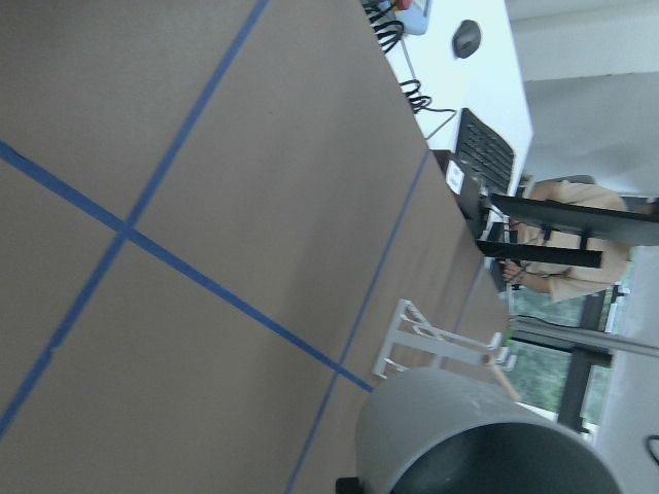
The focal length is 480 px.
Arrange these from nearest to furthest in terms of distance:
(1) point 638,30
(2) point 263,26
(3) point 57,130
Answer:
(3) point 57,130 → (2) point 263,26 → (1) point 638,30

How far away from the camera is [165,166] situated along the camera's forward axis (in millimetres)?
410

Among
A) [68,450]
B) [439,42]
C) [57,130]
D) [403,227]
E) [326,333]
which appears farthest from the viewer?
[439,42]

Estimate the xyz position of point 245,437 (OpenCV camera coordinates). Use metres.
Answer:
(-0.095, 0.211, 0.537)

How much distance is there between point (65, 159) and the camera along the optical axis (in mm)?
343

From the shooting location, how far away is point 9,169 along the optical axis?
1.034ft

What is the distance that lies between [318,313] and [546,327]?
92.9 cm

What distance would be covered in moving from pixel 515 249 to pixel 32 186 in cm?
110.8

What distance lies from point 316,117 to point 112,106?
9.99 inches

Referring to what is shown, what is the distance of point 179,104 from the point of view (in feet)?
1.355

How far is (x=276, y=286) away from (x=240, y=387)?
11.6cm

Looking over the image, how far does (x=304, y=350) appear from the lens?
0.606 m

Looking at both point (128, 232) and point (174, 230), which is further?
point (174, 230)

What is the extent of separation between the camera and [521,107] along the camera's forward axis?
1534mm

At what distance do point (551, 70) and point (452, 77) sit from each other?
1.397m

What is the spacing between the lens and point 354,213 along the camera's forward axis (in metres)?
0.658

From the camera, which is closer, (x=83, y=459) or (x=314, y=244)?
(x=83, y=459)

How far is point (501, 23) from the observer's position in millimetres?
1285

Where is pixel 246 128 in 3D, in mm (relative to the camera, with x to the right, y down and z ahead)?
(-83, -122, 479)

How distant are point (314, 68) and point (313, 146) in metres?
0.088

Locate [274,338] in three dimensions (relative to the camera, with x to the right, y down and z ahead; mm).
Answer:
(-64, 102, 554)

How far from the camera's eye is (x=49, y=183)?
0.337 meters
